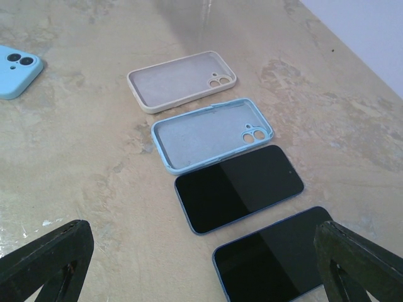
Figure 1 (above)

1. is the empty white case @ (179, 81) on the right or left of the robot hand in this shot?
left
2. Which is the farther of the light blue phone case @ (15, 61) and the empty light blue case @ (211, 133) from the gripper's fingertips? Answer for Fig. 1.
light blue phone case
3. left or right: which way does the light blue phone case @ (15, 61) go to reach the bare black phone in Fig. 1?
right
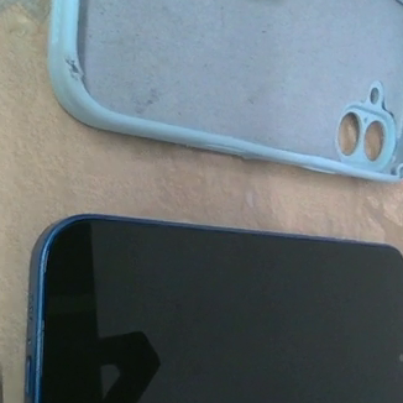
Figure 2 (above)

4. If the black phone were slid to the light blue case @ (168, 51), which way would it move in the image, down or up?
up
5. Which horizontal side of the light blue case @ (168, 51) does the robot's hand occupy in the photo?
right
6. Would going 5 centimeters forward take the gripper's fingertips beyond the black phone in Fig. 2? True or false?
True.
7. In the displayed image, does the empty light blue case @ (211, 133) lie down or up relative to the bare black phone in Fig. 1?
up
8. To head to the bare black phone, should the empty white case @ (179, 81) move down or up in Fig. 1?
down
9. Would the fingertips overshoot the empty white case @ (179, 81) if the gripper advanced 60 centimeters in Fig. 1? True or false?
True.
